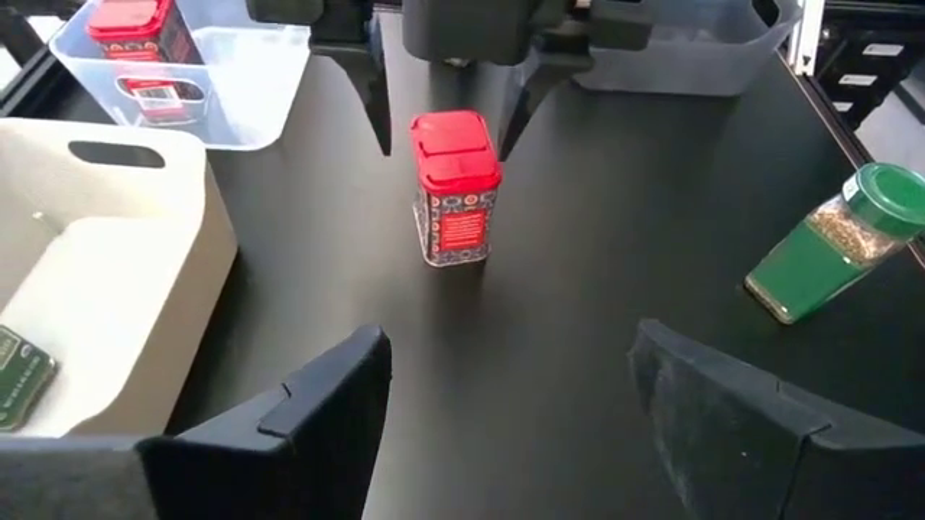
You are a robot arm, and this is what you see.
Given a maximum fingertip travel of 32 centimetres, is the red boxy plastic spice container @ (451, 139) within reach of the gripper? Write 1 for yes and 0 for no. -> 1
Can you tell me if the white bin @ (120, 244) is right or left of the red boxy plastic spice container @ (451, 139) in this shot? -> left
